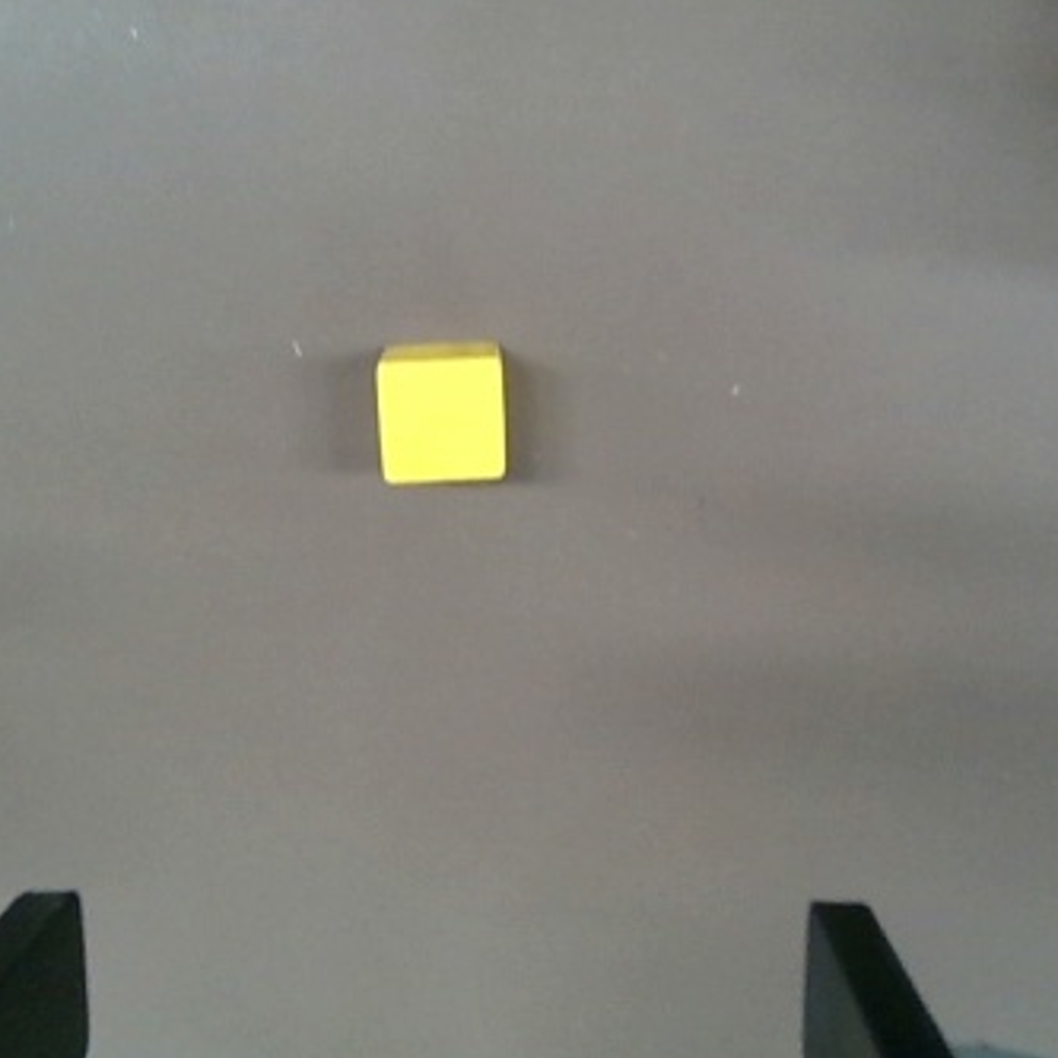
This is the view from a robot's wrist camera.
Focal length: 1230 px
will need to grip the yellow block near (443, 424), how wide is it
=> 4.9 centimeters
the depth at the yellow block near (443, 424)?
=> 49.1 centimeters
